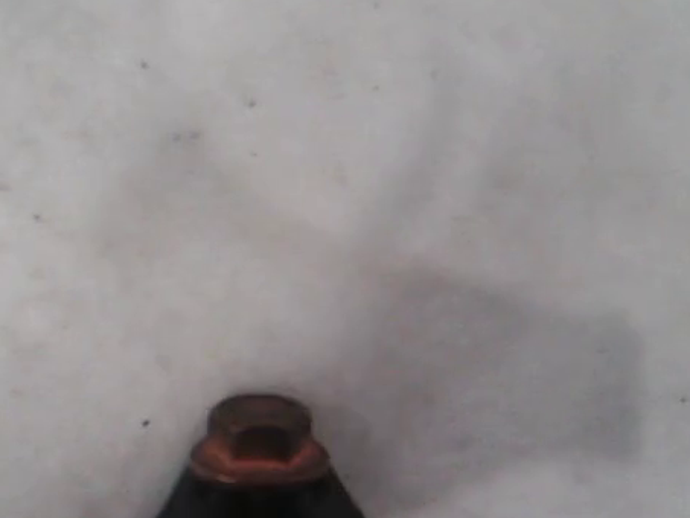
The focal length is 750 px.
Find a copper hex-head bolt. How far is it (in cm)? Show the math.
Pixel: (258, 444)
Edges: (201, 440), (316, 440)
Size in pixels = 316 - 201 = 115 px
Real size ~ 1.7 cm
Depth = focal length * real size / size in pixels = 750 * 1.7 / 115 = 11.1 cm
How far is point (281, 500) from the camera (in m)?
0.104
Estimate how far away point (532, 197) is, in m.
0.120
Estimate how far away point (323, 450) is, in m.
0.116
